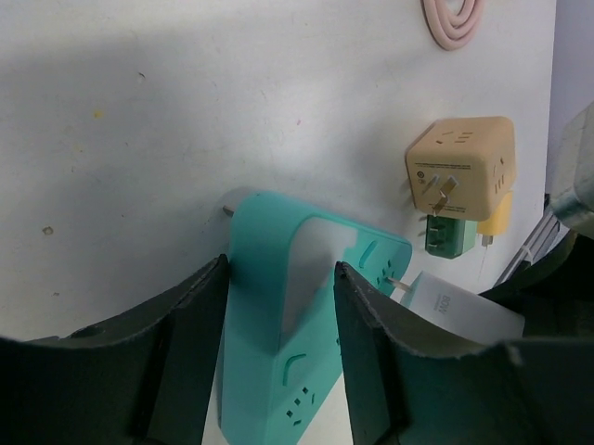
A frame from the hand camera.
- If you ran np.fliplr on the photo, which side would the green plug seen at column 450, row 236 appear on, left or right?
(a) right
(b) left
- (b) left
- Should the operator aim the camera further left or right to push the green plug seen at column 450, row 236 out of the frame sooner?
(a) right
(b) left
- (b) left
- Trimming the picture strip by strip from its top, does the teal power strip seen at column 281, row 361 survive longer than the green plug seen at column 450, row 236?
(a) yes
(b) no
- (a) yes
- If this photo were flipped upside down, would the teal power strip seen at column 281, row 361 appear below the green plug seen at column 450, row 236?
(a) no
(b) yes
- (a) no
